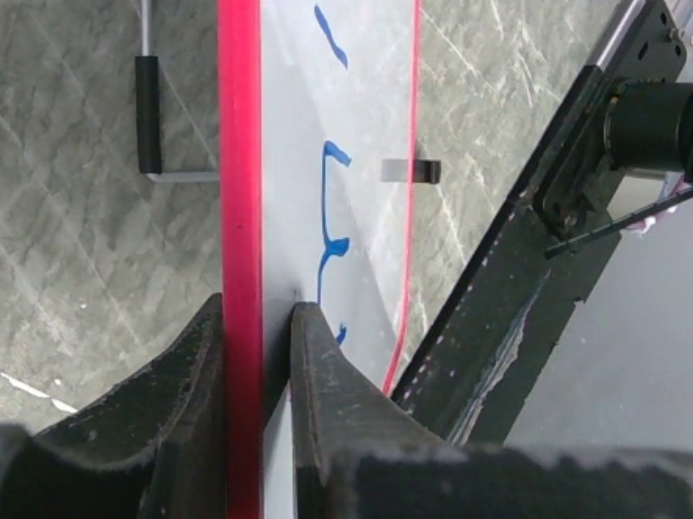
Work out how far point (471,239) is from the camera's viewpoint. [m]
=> Depth: 0.458 m.
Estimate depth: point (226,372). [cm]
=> Roughly 11.6 cm from the viewpoint.
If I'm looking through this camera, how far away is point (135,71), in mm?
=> Estimated at 291 mm.
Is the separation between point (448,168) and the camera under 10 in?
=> no
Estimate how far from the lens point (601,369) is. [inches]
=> Estimated at 23.2 in.
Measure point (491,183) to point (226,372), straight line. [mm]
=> It's about 369 mm.
